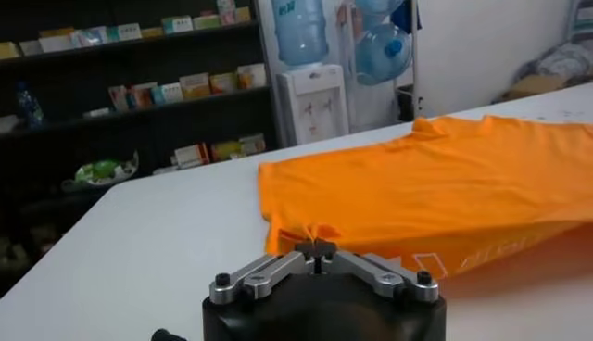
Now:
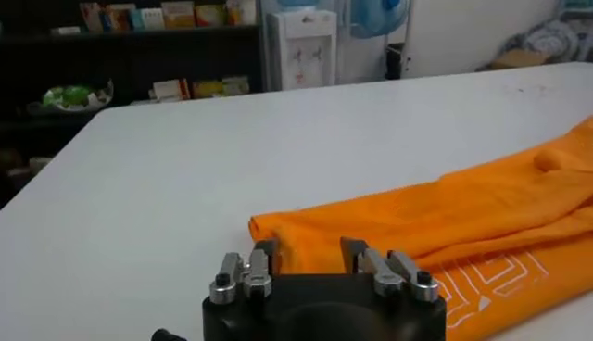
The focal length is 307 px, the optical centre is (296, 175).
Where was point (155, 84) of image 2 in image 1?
[176, 151]
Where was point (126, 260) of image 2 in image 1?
out of view
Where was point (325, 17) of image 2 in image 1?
[331, 70]
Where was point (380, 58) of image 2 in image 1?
[391, 102]
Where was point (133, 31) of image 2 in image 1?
[155, 106]
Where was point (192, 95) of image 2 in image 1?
[211, 158]
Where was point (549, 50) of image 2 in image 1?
[567, 72]
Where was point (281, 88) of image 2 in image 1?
[295, 142]
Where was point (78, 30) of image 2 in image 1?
[107, 111]
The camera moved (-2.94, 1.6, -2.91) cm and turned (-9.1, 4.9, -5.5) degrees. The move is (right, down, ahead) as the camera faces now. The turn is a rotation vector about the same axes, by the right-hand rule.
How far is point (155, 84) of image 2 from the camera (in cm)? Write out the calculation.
Match in image 1: (176, 151)
Lens distortion: small
Corrected for the turn = (176, 151) rotated by (9.1, -4.9, 5.5) degrees = (146, 85)
Parallax in x = 146 − 155 = -9 px, too small to triangulate
Depth ≈ 162.9 cm
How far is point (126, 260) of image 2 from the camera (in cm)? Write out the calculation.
Match in image 1: out of view, so can't triangulate
Depth ≈ 27.2 cm
